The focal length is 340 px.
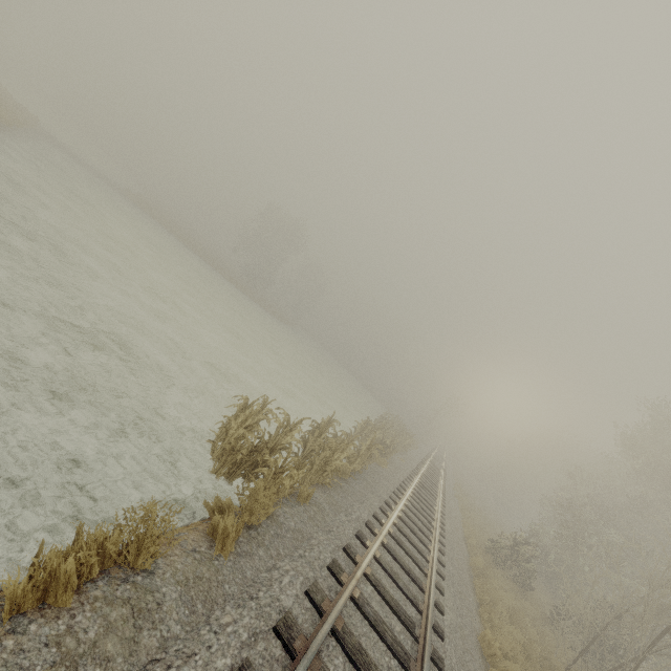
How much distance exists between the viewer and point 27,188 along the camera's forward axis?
13.7 m

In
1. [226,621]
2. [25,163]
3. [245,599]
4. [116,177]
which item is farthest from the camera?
[116,177]

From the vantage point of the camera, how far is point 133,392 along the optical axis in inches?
302

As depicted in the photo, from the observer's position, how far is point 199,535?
187 inches

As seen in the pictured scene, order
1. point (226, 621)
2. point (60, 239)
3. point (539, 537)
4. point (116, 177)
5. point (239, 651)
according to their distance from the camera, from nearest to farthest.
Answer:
point (239, 651)
point (226, 621)
point (60, 239)
point (539, 537)
point (116, 177)

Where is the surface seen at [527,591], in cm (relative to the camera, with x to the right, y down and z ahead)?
(995, 1326, 1736)

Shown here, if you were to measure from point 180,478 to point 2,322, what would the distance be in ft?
14.7

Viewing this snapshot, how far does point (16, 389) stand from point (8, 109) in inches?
1086

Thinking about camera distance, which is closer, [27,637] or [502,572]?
[27,637]

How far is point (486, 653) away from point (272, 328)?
97.7 feet

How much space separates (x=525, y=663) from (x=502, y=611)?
83.0 inches

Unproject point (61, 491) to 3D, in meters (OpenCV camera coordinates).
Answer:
(-3.73, 2.12, 4.57)

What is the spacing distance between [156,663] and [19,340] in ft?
20.2

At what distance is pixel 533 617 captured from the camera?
48.5 feet

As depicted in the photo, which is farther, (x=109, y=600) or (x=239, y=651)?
(x=239, y=651)

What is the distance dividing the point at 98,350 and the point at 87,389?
1.71 metres

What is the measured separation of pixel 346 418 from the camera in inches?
952

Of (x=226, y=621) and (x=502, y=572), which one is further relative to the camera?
(x=502, y=572)

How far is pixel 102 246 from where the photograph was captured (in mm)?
14883
